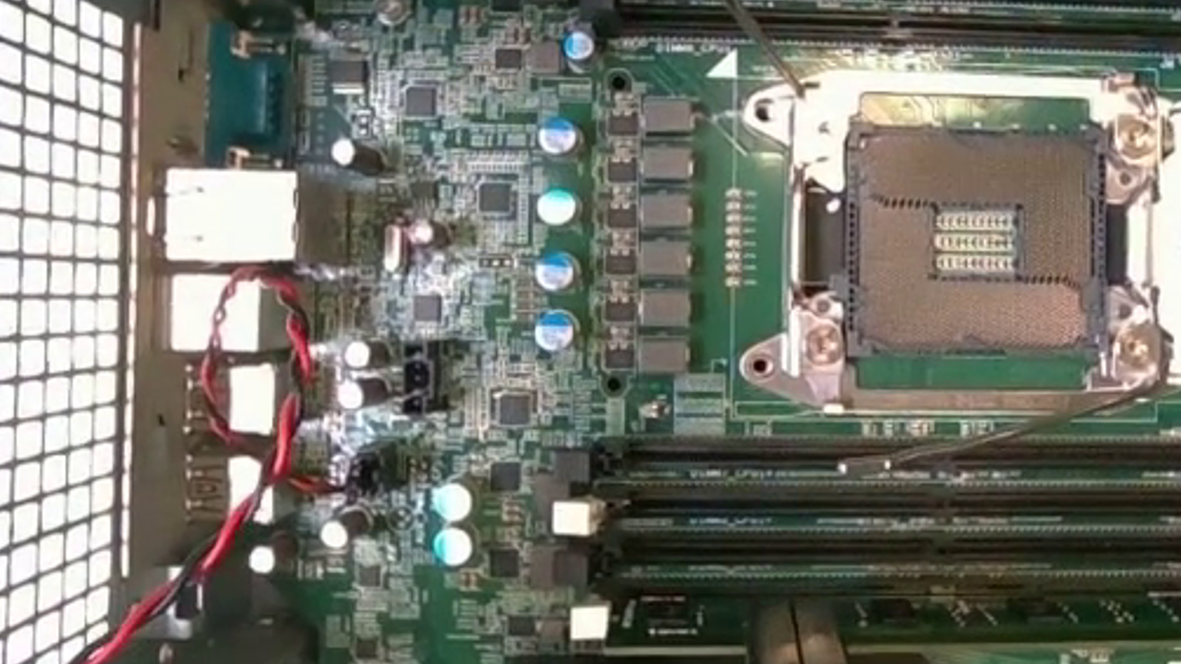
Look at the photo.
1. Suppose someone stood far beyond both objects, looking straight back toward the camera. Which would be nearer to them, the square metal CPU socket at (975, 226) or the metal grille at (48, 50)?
The square metal CPU socket.
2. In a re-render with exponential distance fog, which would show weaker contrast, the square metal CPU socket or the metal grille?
The square metal CPU socket.
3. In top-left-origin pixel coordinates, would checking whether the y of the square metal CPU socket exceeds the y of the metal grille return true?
Yes.
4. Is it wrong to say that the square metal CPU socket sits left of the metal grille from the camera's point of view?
Yes.
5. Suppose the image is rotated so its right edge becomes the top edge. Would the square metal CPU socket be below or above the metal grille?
Above.
